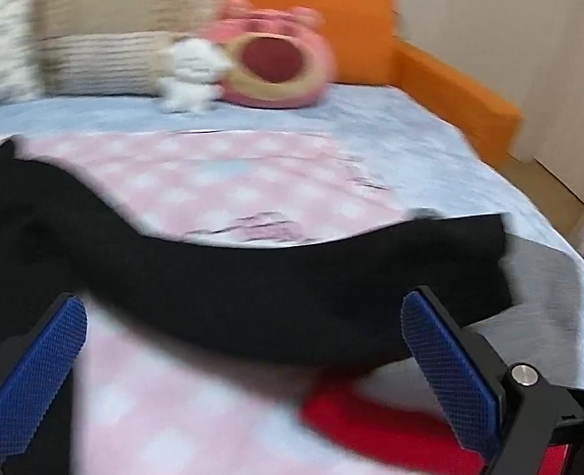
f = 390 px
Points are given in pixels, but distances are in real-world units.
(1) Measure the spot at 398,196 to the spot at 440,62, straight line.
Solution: Looks like 27.6 inches.
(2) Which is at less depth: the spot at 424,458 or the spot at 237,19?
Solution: The closer one is the spot at 424,458.
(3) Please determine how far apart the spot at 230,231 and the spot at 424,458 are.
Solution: Just about 14.4 inches.
